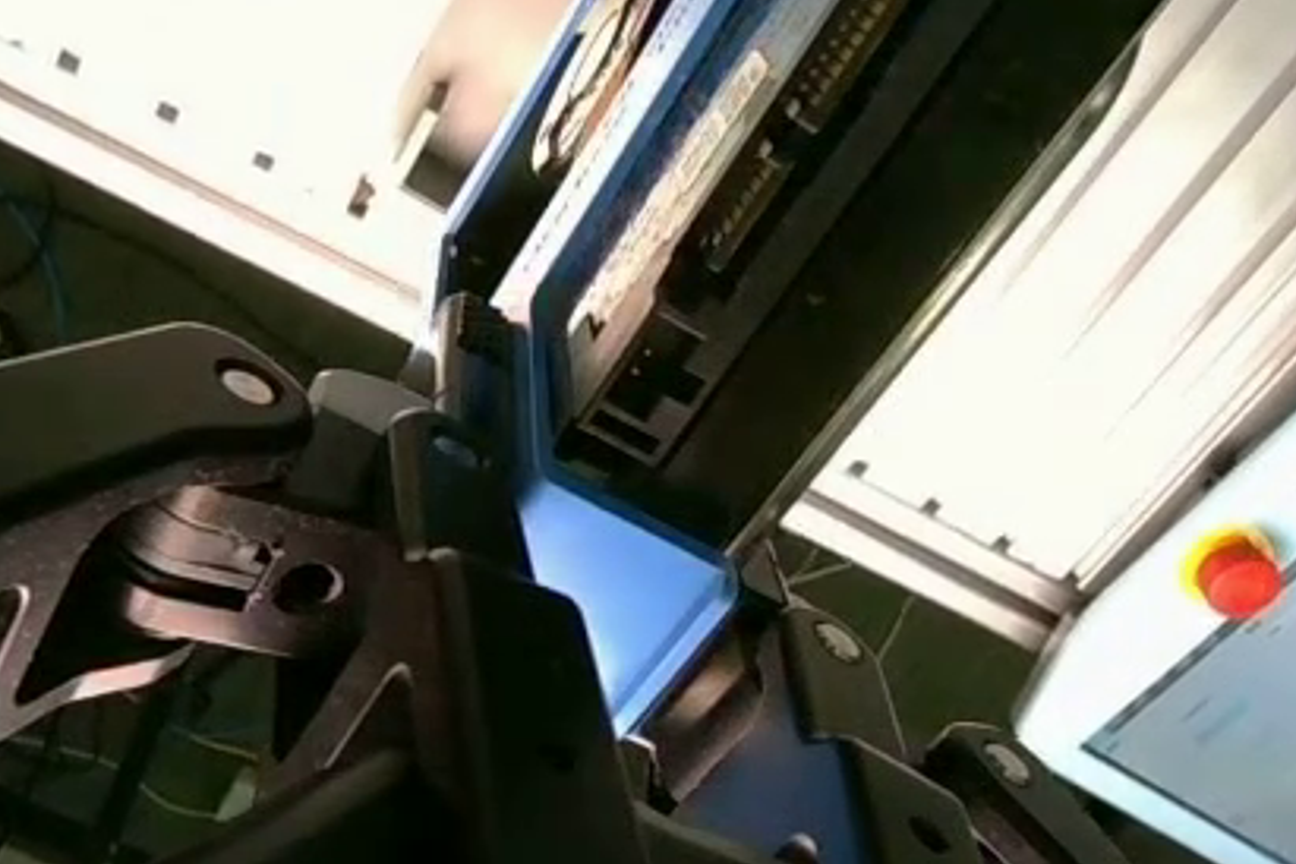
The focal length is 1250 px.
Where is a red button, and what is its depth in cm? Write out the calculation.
Pixel: (1237, 575)
Edges: (1210, 551), (1266, 607)
Size in the image = sqrt((1266 - 1210)^2 + (607 - 551)^2) = 79 px
Physical size ≈ 3.1 cm
Distance = focal length * physical size / size in the image = 1250 * 3.1 / 79 = 49.1 cm
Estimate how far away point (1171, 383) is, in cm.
51.6
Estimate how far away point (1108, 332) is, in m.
0.506
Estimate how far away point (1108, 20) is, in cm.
10.8
